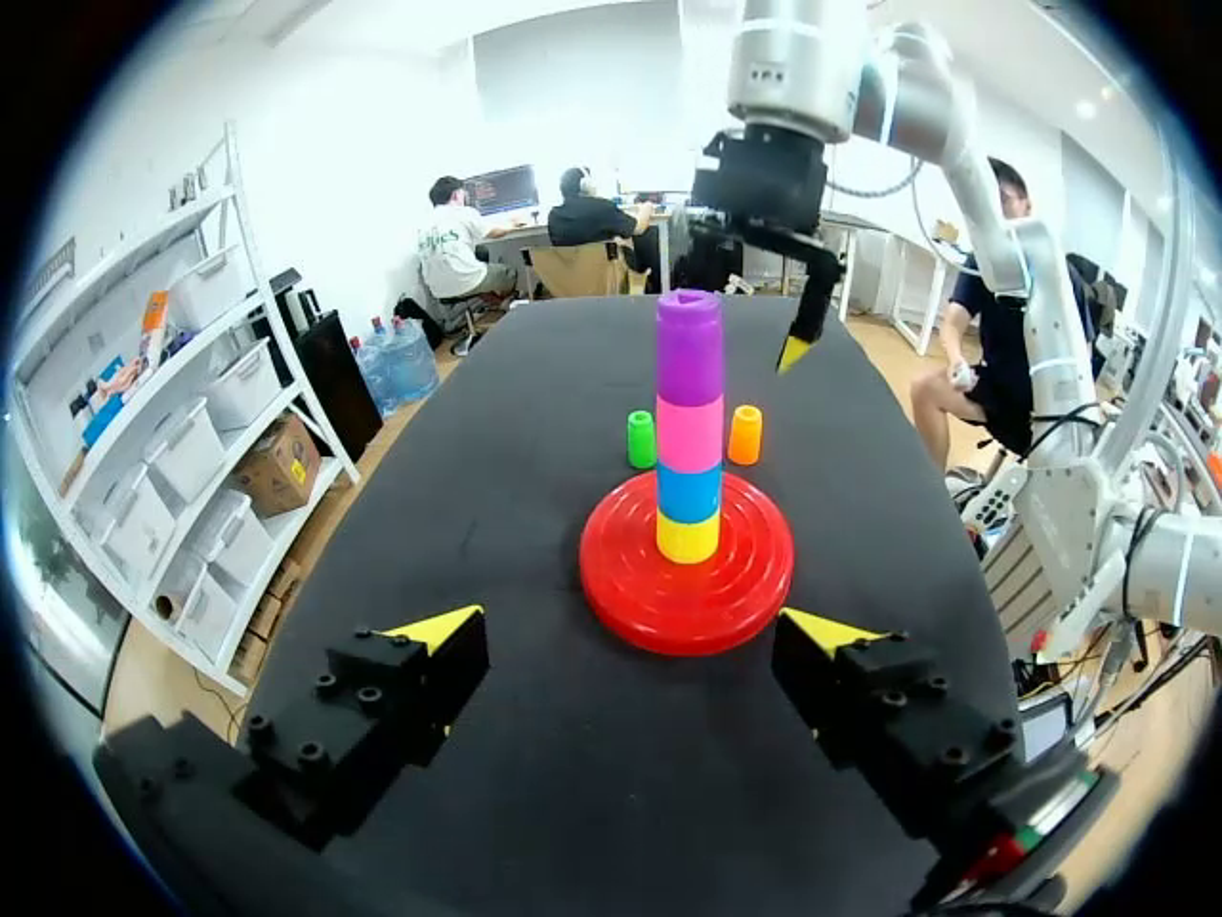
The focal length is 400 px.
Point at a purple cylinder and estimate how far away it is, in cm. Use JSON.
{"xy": [690, 314], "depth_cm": 17.9}
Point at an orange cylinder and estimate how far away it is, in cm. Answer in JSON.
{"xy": [749, 421], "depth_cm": 36.2}
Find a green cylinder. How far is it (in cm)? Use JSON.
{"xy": [642, 440], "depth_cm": 38.4}
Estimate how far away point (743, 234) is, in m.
0.251
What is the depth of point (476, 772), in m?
0.192
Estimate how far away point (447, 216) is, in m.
1.704
